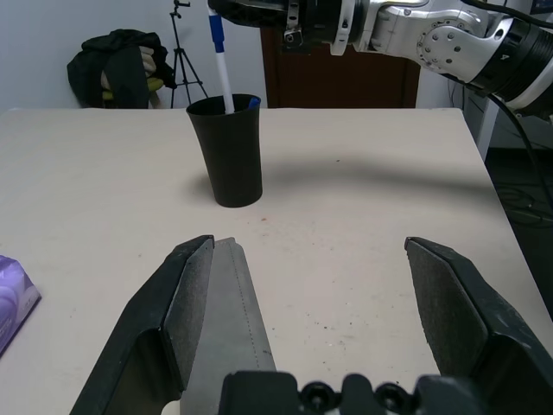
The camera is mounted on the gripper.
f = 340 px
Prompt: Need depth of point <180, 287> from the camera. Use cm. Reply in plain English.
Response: The estimated depth of point <180, 287> from the camera is 8.9 cm.

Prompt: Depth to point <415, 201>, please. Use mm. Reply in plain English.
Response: From the viewpoint of this photo, point <415, 201> is 377 mm away.

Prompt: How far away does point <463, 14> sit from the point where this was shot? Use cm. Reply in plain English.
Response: From the lens, point <463, 14> is about 26.9 cm away.

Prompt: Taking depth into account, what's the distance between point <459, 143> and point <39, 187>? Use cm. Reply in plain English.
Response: Between point <459, 143> and point <39, 187>, the distance is 62.3 cm.

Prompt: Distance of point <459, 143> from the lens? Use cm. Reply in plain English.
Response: From the lens, point <459, 143> is about 48.8 cm away.

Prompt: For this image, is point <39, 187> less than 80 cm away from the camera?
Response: Yes

